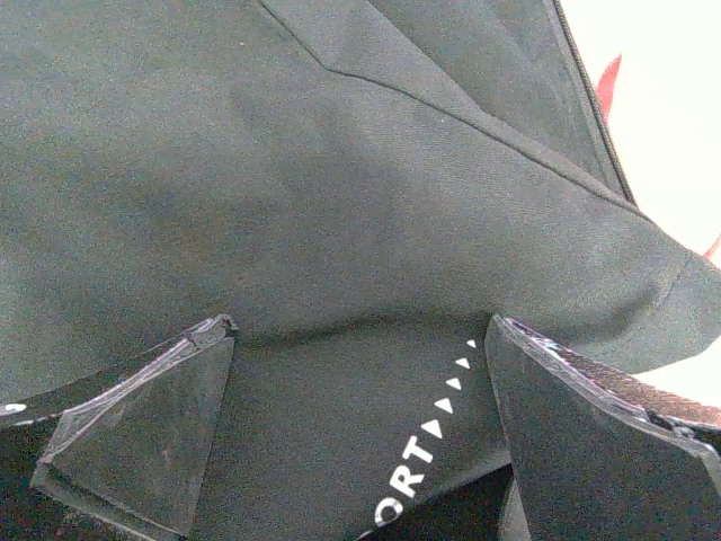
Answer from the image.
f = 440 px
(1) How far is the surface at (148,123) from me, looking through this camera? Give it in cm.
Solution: 15.6cm, roughly.
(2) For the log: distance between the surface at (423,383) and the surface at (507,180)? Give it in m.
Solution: Somewhere around 0.078m.
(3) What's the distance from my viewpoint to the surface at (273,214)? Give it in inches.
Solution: Approximately 6.2in.
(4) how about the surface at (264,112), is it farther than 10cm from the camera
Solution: yes
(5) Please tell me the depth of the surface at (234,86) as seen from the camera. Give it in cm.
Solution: 16.2cm.
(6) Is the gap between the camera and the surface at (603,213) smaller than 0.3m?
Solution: yes
